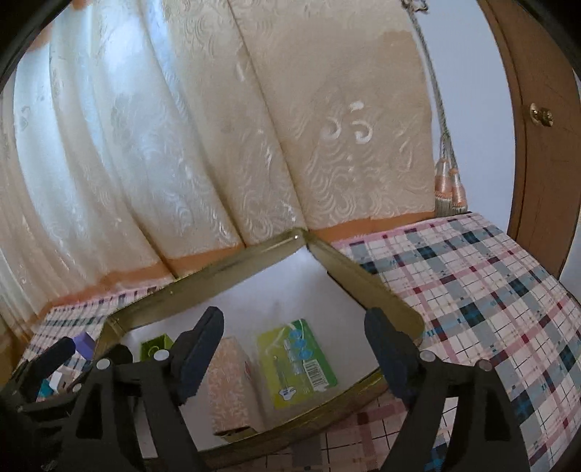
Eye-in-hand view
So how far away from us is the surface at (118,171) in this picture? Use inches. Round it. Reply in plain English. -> Seen from the camera, the surface at (118,171) lies at a depth of 10 in.
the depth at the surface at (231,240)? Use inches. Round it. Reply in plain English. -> The surface at (231,240) has a depth from the camera of 12 in.
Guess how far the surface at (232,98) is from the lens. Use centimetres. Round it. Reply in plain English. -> The surface at (232,98) appears at a camera distance of 21 cm.
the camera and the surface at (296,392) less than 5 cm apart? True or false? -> false
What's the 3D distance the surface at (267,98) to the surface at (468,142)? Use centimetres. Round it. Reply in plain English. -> The estimated distance from the surface at (468,142) to the surface at (267,98) is 37 cm.
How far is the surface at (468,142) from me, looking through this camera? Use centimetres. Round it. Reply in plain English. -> The range from the camera to the surface at (468,142) is 28 cm.
